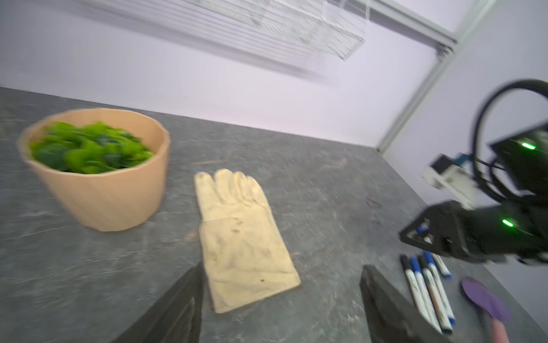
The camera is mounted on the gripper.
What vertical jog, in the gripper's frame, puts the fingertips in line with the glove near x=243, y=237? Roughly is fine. 6 inches down
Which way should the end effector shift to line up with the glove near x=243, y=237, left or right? left
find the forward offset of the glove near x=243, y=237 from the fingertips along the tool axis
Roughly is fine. about 7 inches
